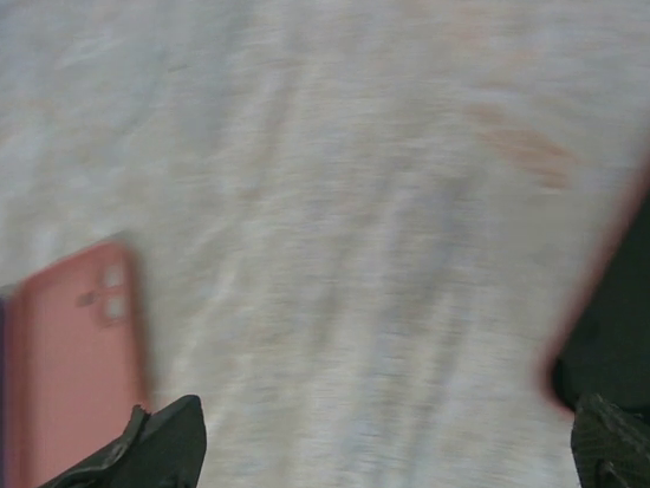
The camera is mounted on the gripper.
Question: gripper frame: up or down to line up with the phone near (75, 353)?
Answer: Down.

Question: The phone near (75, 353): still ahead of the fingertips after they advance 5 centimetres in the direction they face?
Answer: Yes.

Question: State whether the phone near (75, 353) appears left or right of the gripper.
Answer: left

